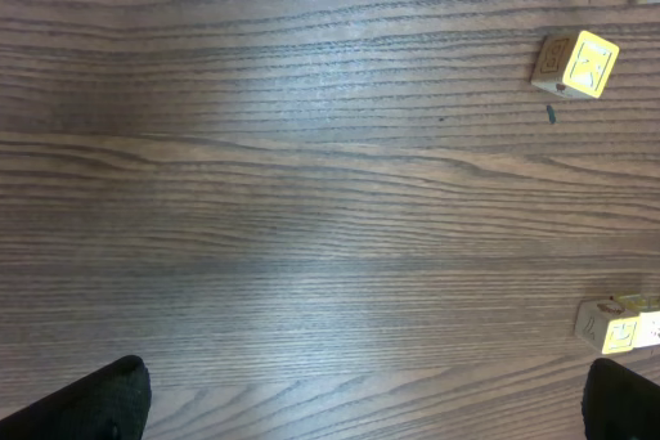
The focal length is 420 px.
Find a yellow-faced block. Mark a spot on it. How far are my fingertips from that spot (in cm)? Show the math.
Where the fingertips would meet: at (356, 380), depth ~ 9.5 cm
Yellow-faced block: at (578, 57), depth ~ 23.4 cm
Ahead = object depth - fingertip depth = 23.4 - 9.5 = 13.9 cm
Right of the fingertips ~ 12.4 cm
Down from the fingertips ~ -13.3 cm
Total distance = sqrt(ahead**2 + right**2 + down**2) = sqrt(13.9**2 + 12.4**2 + (-13.3)**2) = 22.9 cm
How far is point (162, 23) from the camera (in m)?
0.205
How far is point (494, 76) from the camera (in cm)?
25.7
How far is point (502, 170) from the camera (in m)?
0.279
